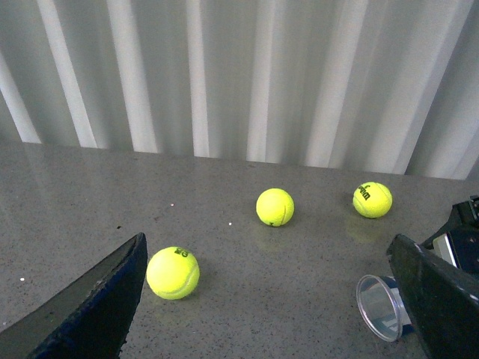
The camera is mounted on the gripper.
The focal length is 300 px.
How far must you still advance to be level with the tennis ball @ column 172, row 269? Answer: 7 inches
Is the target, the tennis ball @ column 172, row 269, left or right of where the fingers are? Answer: Left
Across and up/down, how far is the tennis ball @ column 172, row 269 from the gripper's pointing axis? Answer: 4 inches left, 8 inches down
